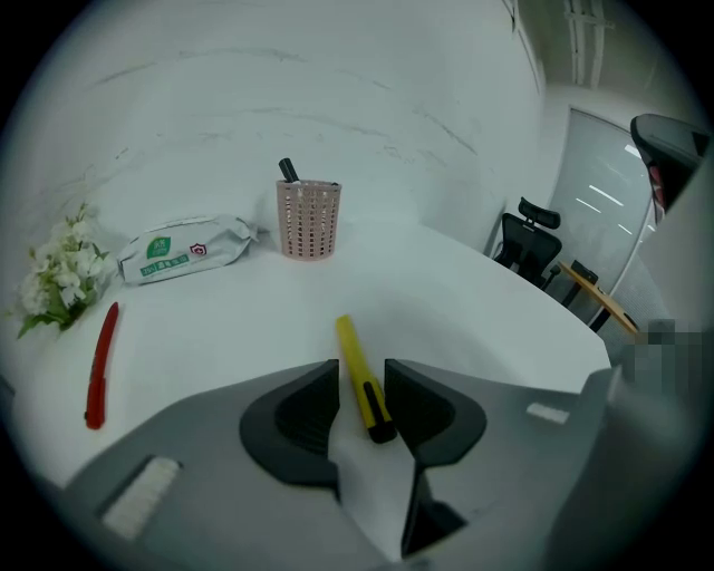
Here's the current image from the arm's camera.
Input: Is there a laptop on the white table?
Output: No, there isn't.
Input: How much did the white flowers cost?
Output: I can't tell from the photo.
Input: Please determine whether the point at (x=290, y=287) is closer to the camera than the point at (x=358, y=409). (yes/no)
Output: no
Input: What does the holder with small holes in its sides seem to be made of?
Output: Plastic, it seems.
